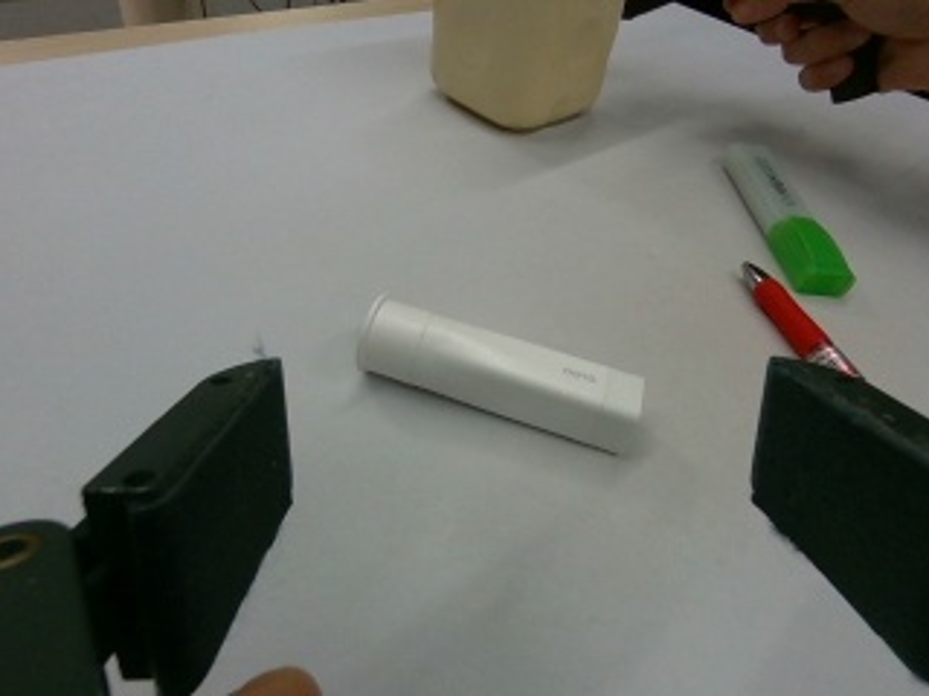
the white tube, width roughly 1.0 inches
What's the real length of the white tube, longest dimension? roughly 3.5 inches
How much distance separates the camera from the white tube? roughly 7.6 inches
